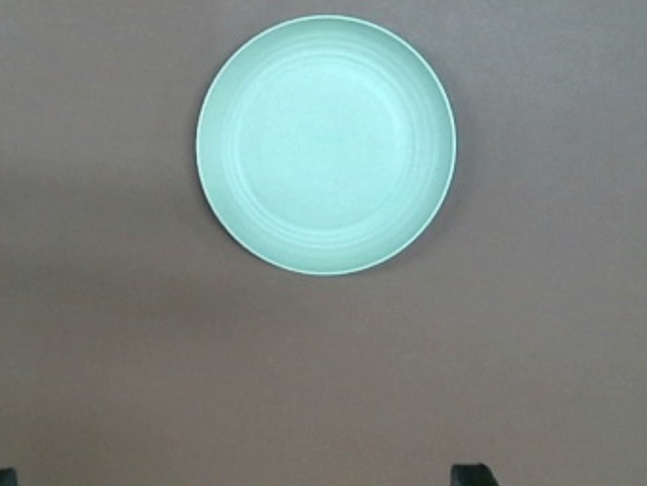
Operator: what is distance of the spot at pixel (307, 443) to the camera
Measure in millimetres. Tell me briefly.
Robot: From the viewpoint of this photo, the spot at pixel (307, 443) is 706 millimetres away.
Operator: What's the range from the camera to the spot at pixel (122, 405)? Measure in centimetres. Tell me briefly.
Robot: The spot at pixel (122, 405) lies at roughly 69.7 centimetres from the camera.
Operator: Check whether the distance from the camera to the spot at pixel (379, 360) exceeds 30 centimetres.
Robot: Yep.
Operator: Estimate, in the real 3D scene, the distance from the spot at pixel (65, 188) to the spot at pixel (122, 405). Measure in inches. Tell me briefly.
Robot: The distance from the spot at pixel (65, 188) to the spot at pixel (122, 405) is 8.4 inches.
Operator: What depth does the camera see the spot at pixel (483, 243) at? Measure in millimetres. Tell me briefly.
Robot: The z-distance from the camera to the spot at pixel (483, 243) is 670 millimetres.
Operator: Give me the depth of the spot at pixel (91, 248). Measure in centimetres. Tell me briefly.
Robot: From the lens, the spot at pixel (91, 248) is about 66.8 centimetres away.
